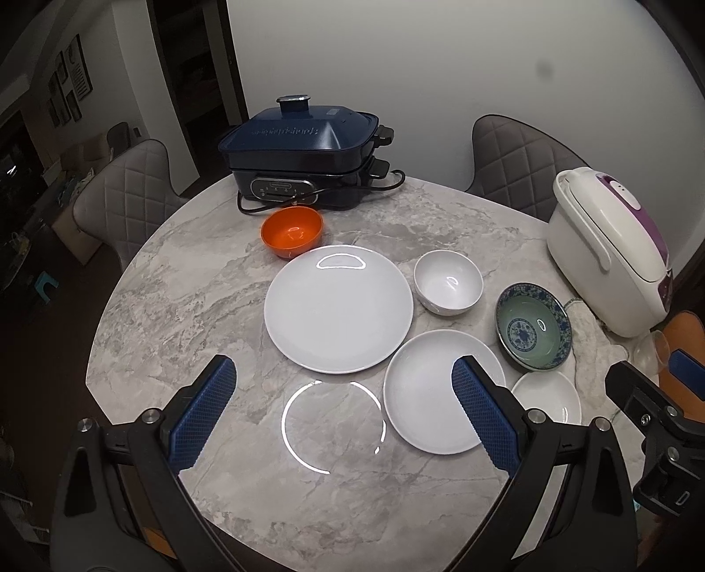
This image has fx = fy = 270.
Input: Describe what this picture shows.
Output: Robot grippers reach over a marble-patterned table set with plates, bowls, a blue cooking appliance and a white rice cooker, with grey quilted chairs around it.
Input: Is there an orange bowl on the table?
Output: Yes, there is an orange bowl on the table.
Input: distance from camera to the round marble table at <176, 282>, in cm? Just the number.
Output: 45.2
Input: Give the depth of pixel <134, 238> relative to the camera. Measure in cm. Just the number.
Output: 79.2
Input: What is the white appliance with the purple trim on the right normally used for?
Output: Cooking rice.
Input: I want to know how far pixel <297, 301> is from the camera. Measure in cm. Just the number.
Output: 41.2
